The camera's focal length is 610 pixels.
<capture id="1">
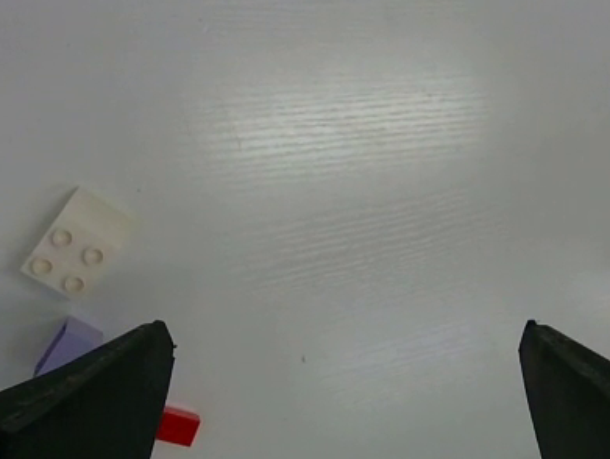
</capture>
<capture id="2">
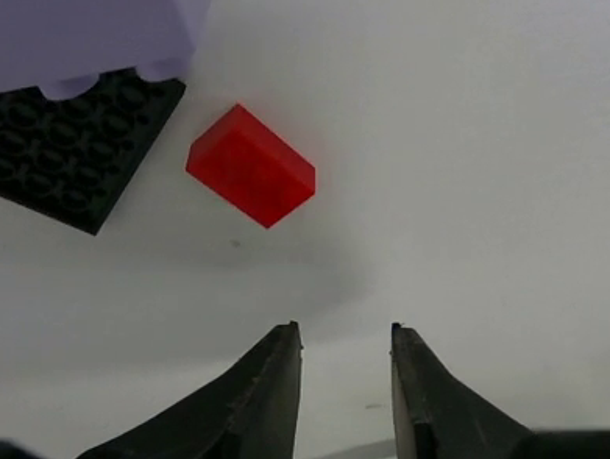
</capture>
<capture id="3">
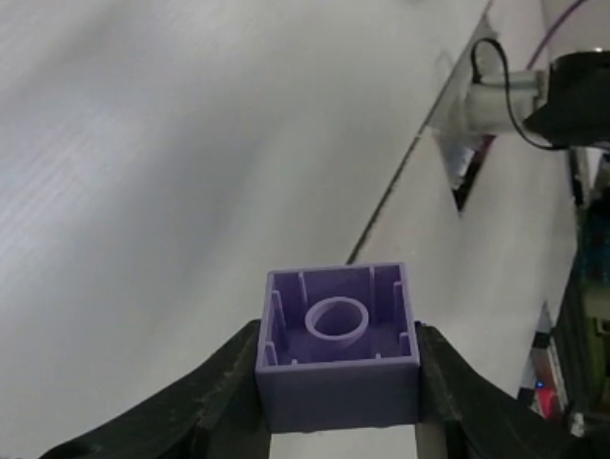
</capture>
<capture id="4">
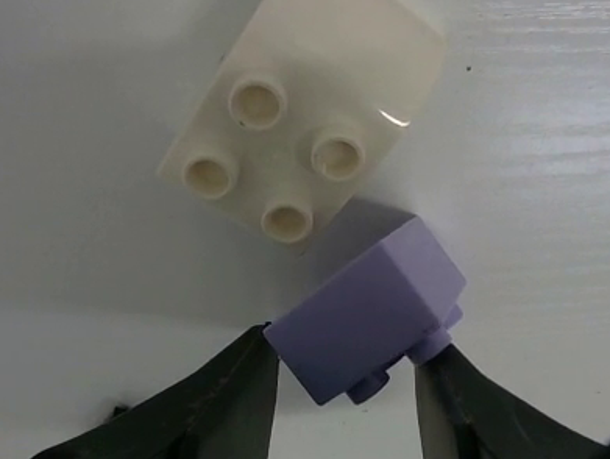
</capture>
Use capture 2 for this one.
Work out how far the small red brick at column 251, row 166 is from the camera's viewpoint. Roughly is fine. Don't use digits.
Thirteen centimetres
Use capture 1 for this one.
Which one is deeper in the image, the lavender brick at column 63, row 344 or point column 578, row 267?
Point column 578, row 267
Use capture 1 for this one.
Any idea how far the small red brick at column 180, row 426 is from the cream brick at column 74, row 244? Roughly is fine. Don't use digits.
Eleven centimetres
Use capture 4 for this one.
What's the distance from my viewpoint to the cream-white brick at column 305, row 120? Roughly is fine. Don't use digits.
Eleven centimetres
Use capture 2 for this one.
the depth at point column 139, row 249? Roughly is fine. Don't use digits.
Sixteen centimetres
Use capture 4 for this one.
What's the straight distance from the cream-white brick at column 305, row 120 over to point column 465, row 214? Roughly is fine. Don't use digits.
Five centimetres
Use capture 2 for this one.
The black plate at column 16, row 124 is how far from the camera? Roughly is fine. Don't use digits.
Thirteen centimetres
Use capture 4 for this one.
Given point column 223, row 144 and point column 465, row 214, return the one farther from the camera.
Point column 465, row 214
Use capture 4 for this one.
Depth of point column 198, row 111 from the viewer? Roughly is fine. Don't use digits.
Eleven centimetres
